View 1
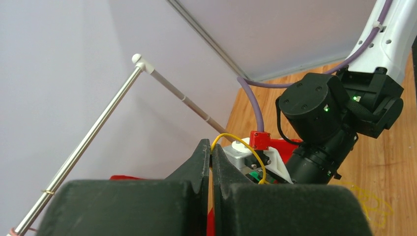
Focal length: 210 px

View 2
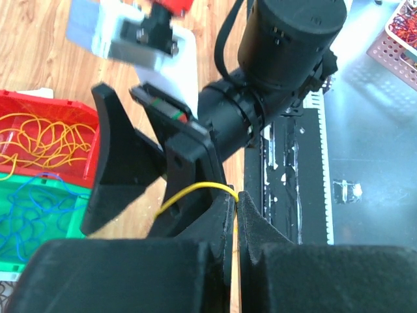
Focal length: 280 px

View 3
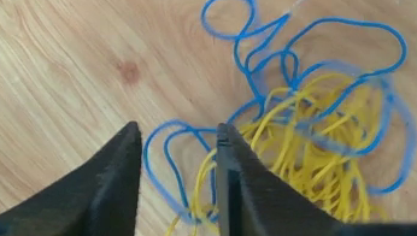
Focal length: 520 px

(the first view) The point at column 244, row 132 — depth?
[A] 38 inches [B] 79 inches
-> A
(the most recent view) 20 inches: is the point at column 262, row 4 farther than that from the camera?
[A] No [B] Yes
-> A
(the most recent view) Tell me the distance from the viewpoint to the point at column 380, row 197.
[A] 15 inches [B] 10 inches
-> B
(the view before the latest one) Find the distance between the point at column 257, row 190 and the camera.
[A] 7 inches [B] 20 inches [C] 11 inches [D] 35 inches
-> B
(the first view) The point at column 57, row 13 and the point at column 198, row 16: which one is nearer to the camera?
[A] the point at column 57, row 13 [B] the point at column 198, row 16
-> A
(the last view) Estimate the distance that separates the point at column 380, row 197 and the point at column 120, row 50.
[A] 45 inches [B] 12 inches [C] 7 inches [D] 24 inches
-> C
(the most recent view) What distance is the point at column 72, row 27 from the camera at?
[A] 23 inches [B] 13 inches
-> B
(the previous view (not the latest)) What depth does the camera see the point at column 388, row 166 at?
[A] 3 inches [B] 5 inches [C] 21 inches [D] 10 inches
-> C
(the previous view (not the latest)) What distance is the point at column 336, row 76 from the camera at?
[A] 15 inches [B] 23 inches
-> B
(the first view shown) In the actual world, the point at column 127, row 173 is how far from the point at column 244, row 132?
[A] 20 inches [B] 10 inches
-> A
